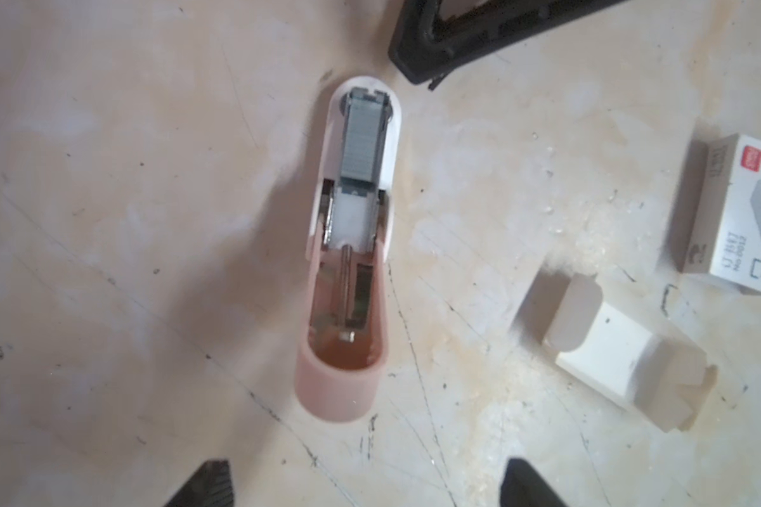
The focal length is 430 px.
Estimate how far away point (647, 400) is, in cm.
17.4
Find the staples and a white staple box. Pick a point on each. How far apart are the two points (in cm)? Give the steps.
Staples: at (366, 142), depth: about 15.0 cm
White staple box: at (735, 216), depth: about 16.7 cm
Gap in the image plane: about 14.6 cm
Depth gap = 16.7 - 15.0 = 1.7 cm
Straight-line distance = sqrt(gap in the image plane^2 + depth gap^2) = sqrt(14.6^2 + 1.7^2) = 14.7 cm
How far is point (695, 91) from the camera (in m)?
0.183
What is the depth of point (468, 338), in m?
0.170
